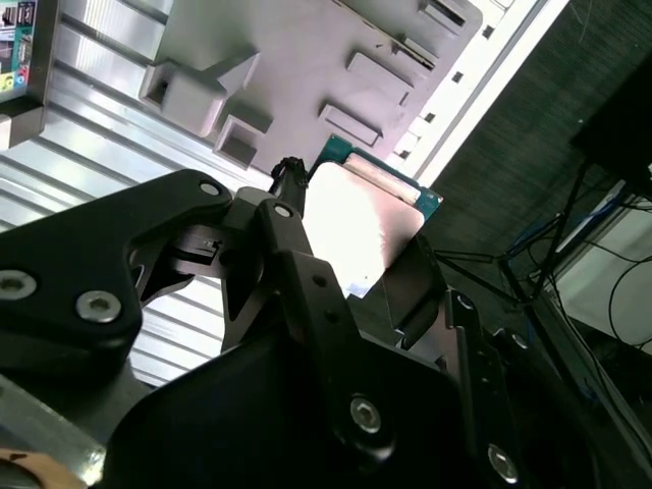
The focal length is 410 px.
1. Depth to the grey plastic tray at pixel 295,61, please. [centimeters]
Approximately 33.5 centimeters
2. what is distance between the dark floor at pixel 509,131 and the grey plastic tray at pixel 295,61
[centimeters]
Approximately 104.6 centimeters
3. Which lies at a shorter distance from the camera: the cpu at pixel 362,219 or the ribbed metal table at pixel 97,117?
The cpu
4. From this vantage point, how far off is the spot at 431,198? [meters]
Approximately 0.146 meters
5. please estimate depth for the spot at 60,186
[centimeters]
Approximately 41.2 centimeters
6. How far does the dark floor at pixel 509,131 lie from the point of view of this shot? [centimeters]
Approximately 119.2 centimeters
